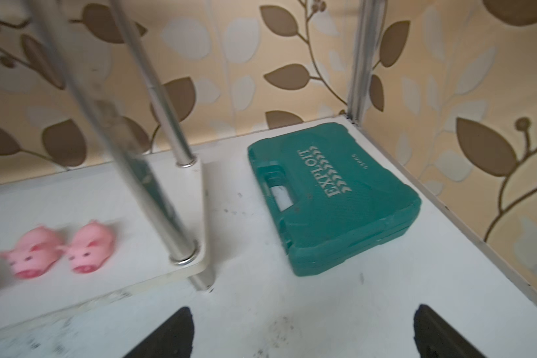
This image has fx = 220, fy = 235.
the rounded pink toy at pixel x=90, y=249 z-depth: 23.4 cm
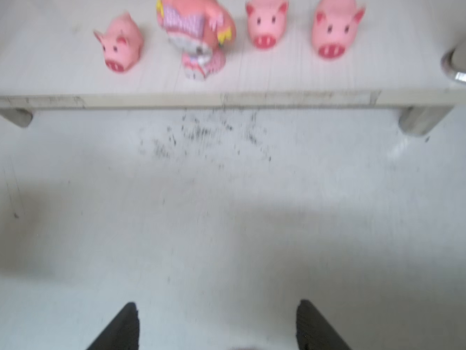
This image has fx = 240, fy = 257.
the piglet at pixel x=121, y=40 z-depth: 21.6 cm
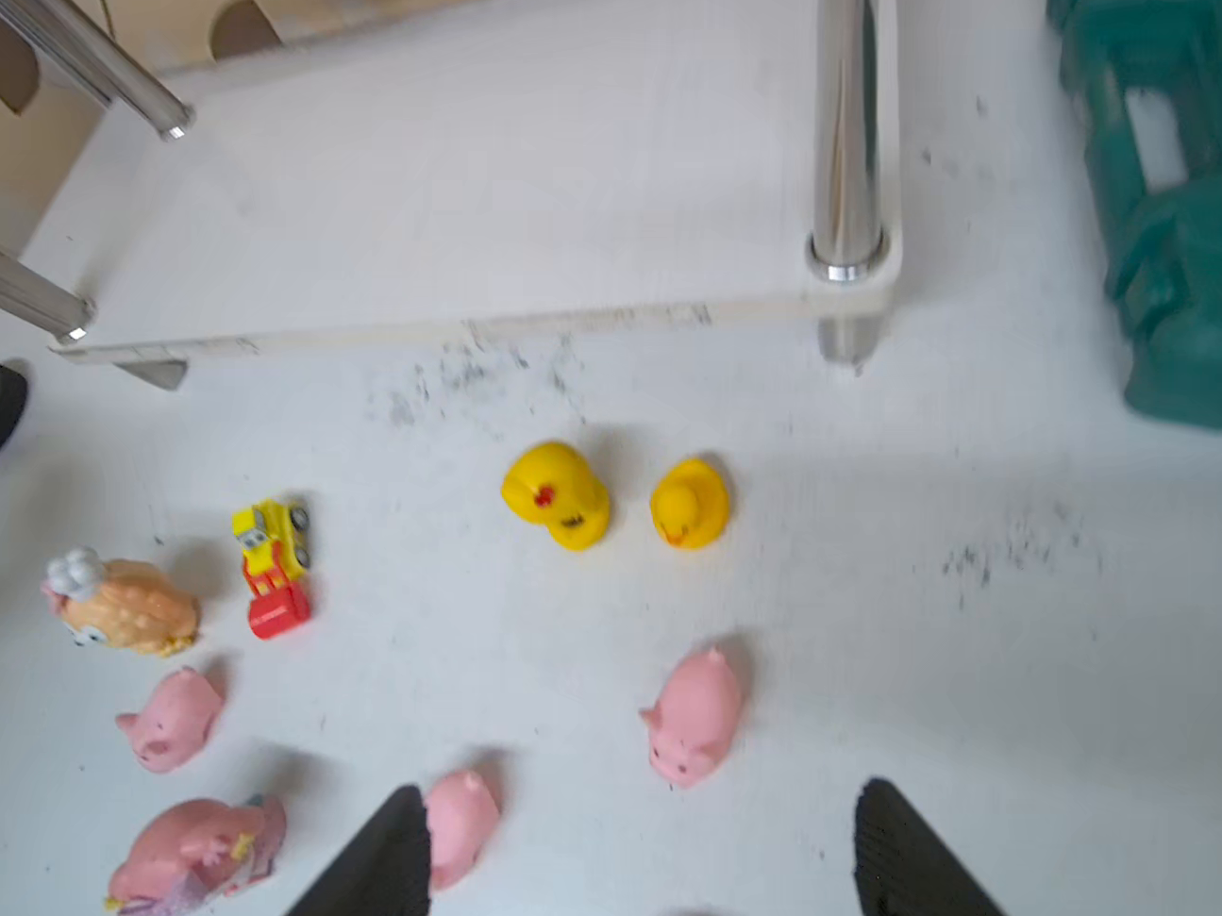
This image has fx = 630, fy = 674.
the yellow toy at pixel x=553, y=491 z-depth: 28.6 cm
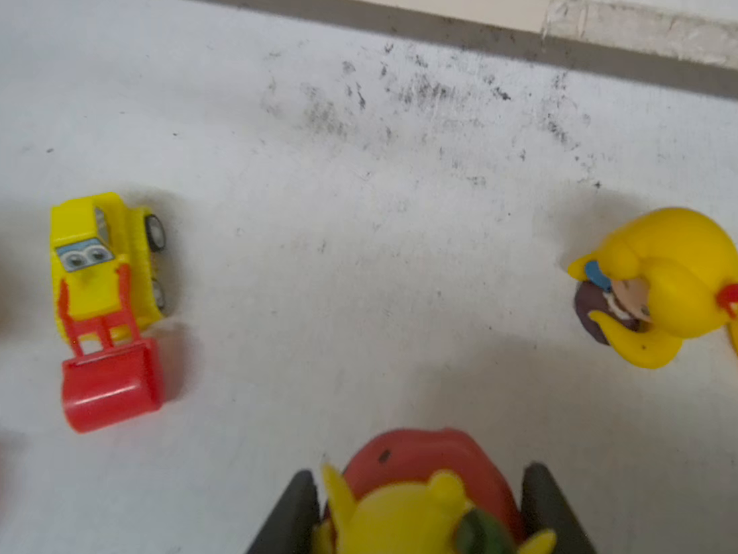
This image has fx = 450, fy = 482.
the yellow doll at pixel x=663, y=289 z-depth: 12.2 cm
